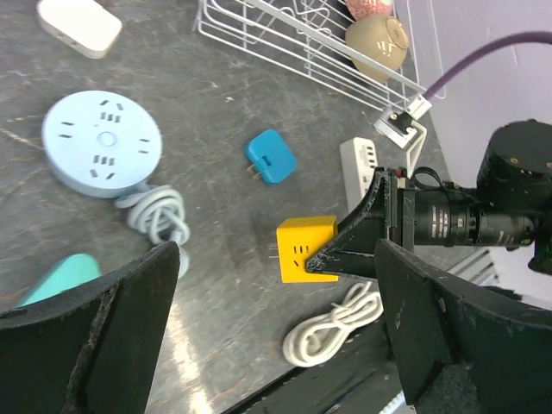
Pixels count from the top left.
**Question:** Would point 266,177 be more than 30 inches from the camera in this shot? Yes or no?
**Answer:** no

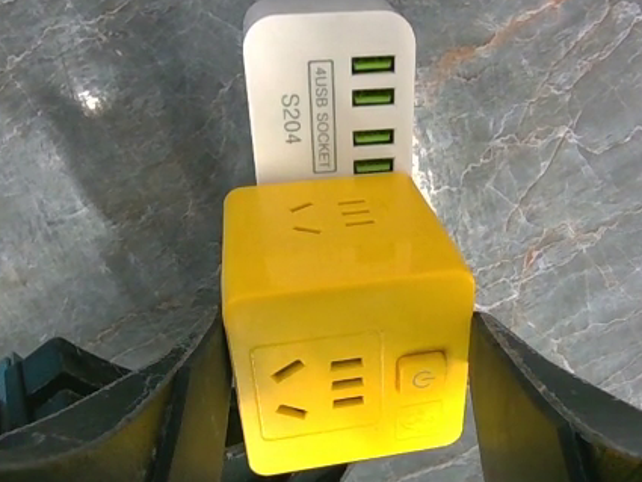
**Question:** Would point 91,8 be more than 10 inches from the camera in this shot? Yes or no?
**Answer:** no

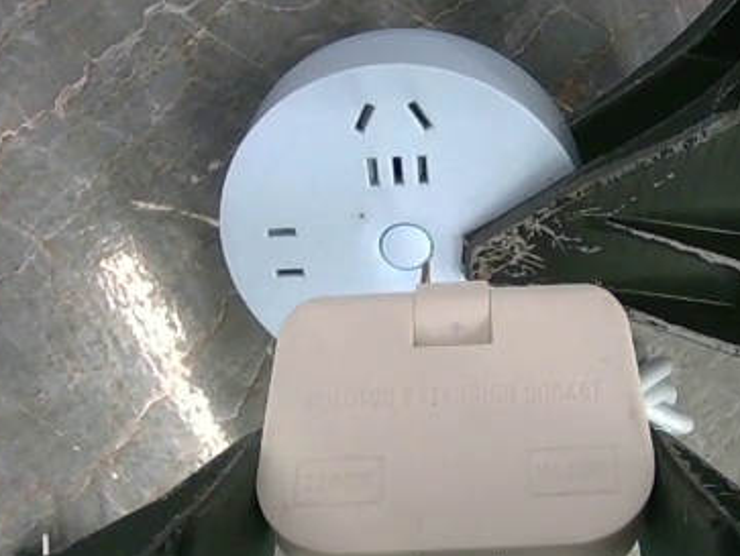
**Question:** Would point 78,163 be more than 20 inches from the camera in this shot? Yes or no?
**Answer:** no

